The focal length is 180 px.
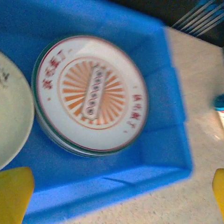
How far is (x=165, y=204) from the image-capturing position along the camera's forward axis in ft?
1.09

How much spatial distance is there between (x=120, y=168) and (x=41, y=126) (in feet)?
0.47

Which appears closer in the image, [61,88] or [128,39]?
[61,88]

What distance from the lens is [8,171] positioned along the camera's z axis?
0.09 m

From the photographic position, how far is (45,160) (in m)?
0.24

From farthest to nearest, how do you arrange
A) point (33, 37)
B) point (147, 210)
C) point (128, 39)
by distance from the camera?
point (147, 210), point (128, 39), point (33, 37)

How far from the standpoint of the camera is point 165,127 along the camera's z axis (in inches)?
10.42

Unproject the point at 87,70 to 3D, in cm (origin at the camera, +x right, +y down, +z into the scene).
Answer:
(-3.7, -6.2, 27.1)

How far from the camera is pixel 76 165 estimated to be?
26.2cm

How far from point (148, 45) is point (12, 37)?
0.20 metres

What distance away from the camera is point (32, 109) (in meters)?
0.21

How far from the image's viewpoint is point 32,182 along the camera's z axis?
97 mm

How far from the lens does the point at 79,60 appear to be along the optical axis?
0.27 meters

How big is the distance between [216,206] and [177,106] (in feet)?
1.01

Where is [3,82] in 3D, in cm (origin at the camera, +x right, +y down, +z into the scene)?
(-12.2, -3.3, 20.9)

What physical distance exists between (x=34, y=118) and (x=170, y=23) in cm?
42.1

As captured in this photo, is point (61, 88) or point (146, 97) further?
point (146, 97)
